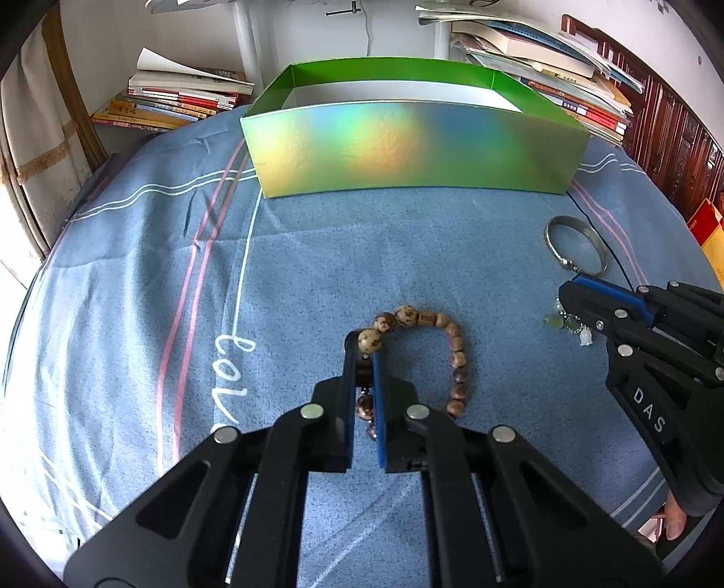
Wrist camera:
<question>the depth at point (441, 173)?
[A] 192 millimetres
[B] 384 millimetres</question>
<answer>[A] 192 millimetres</answer>
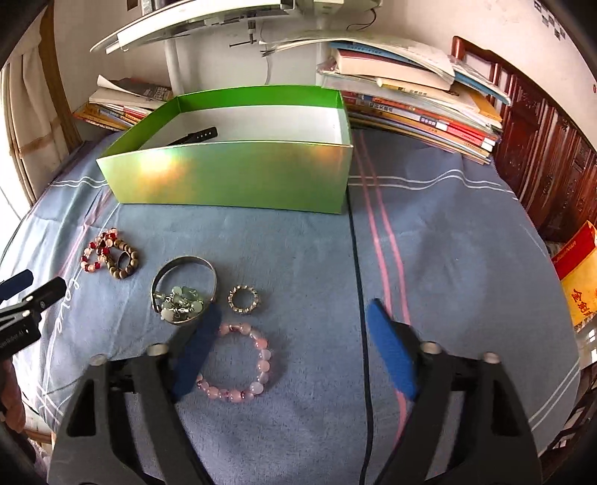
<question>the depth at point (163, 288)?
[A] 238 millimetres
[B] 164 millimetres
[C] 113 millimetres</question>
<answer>[B] 164 millimetres</answer>
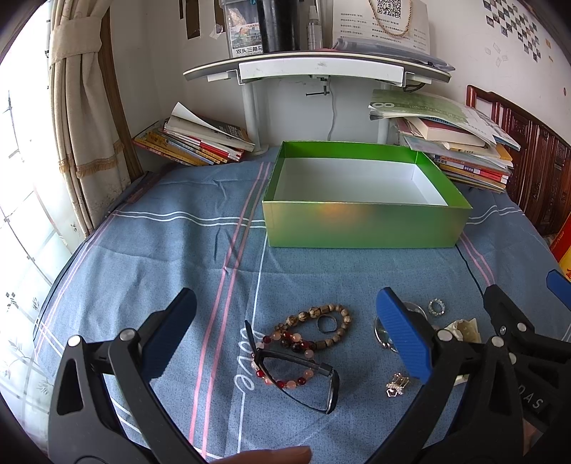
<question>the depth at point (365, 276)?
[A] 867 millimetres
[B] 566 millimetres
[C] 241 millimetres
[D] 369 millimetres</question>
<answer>[C] 241 millimetres</answer>
